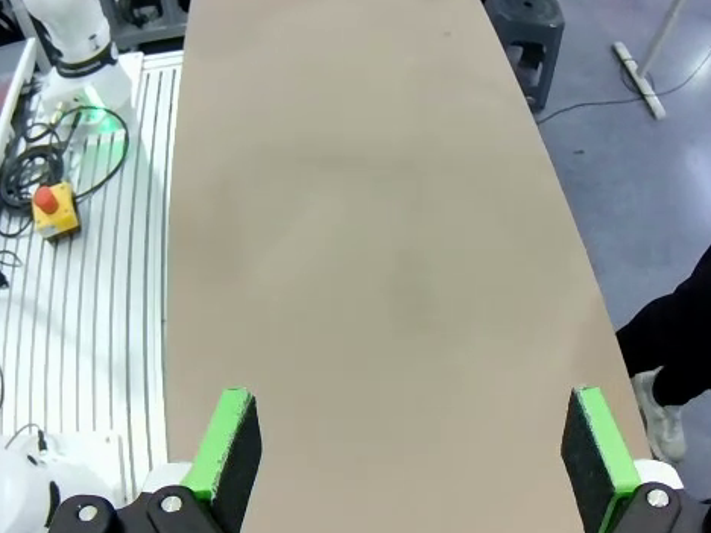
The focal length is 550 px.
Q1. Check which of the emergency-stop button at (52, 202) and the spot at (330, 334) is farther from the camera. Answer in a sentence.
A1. As for the emergency-stop button at (52, 202) and the spot at (330, 334), the farther away is the emergency-stop button at (52, 202).

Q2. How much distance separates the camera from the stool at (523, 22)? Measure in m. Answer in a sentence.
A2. The z-distance from the camera to the stool at (523, 22) is 1.781 metres.

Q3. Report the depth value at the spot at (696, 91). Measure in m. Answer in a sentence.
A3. Measured from the camera, the spot at (696, 91) is 2.283 metres away.

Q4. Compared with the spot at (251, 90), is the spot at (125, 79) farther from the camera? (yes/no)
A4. Yes.

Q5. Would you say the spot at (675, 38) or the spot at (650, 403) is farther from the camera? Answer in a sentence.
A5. Of the two, the spot at (675, 38) and the spot at (650, 403), the farther is the spot at (675, 38).

